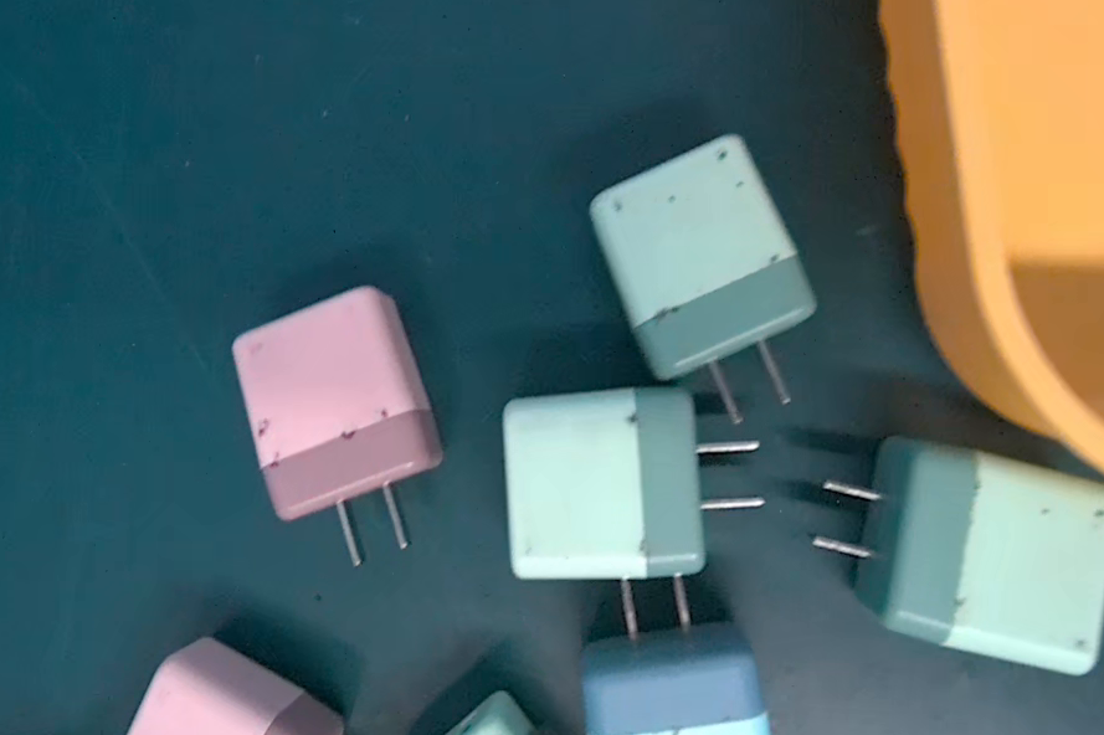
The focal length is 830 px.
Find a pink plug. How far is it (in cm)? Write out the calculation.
Pixel: (337, 402)
Edge pixels: (259, 458), (427, 402)
Span in pixels = √((427 - 259)² + (458 - 402)²) = 177 px
Physical span ≈ 4.4 cm
Distance = focal length × physical span / span in pixels = 830 × 4.4 / 177 = 20.6 cm
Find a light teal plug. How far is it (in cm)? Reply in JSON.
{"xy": [991, 536], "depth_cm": 18.3}
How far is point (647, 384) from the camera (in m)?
0.221
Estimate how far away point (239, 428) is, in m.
0.234
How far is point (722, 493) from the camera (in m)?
0.216
